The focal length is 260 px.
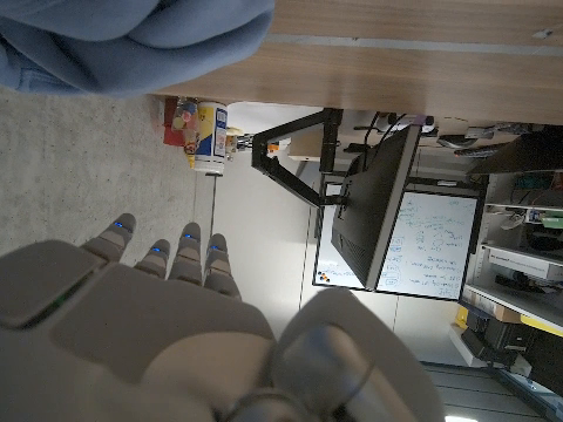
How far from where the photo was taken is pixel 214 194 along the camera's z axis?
2221 mm

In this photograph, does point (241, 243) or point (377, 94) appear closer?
point (377, 94)

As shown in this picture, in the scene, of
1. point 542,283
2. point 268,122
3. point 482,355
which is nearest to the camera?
point 268,122

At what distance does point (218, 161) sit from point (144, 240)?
1.161 ft

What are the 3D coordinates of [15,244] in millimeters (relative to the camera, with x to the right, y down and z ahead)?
(-401, 46, 330)

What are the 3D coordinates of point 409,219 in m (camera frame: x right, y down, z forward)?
(0.949, 0.065, 2.172)

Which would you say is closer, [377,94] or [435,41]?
[435,41]

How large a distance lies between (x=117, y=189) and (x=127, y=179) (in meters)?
0.052

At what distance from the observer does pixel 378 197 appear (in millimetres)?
716

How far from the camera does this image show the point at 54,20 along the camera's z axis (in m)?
0.122

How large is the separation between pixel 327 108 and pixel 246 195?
166.6 cm

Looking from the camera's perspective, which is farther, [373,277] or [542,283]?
[542,283]

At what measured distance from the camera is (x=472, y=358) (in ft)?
7.452

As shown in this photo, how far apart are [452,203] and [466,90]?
6.457ft

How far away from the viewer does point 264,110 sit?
891 mm

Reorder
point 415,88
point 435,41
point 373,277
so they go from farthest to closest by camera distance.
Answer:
point 373,277, point 415,88, point 435,41

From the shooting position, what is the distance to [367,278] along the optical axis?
662mm

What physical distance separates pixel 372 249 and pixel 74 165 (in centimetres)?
67.6

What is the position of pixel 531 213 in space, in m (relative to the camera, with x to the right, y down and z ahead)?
(1.544, 0.021, 1.930)

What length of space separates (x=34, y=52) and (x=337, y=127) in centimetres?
59.2

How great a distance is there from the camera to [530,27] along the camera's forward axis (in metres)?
0.318

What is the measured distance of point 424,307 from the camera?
8.188ft

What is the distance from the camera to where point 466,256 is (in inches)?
89.07
